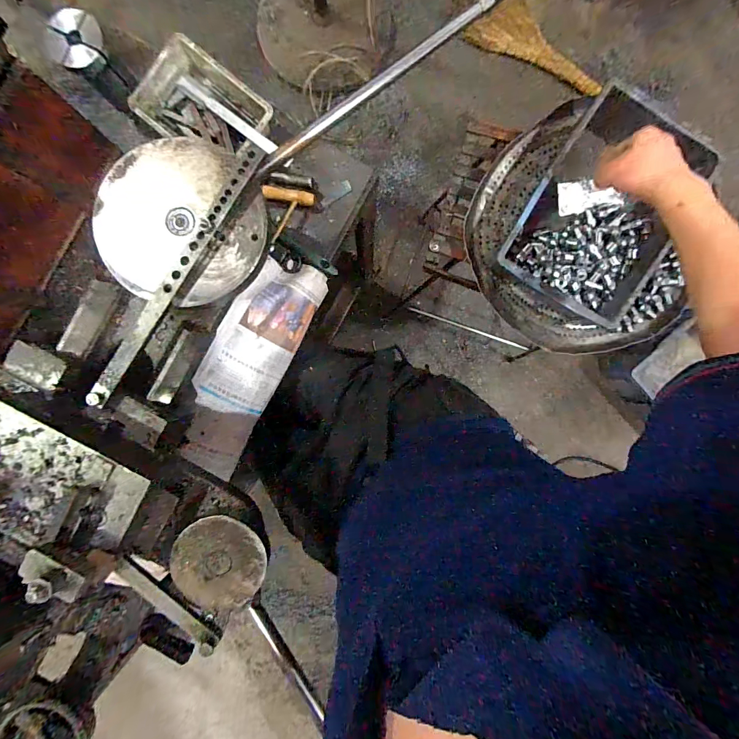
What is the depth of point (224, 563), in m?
0.38
